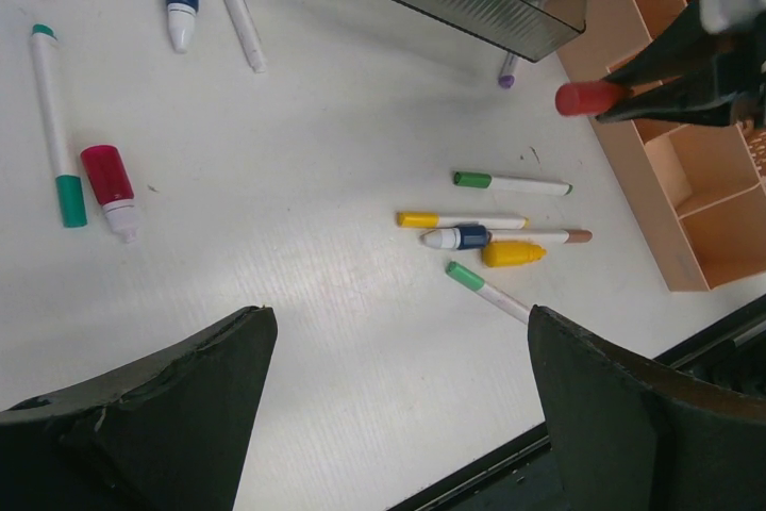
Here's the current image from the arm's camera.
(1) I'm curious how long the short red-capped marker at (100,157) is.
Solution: 59 millimetres
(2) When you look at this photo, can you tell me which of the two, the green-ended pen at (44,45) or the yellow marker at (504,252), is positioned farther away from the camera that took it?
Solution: The yellow marker
